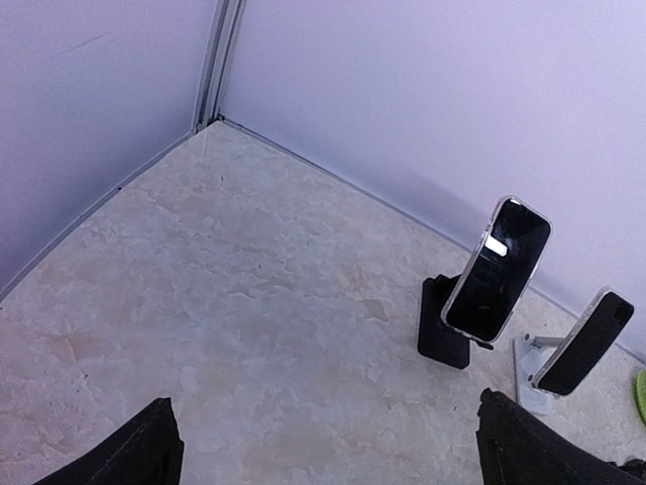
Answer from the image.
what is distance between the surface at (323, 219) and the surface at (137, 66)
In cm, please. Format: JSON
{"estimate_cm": 31.0}
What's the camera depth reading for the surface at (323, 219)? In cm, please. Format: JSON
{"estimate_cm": 46.7}
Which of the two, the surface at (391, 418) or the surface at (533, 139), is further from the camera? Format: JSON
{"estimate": "surface at (533, 139)"}
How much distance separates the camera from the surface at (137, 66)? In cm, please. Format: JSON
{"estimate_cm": 35.3}
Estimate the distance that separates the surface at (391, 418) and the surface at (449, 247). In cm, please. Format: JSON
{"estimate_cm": 29.8}
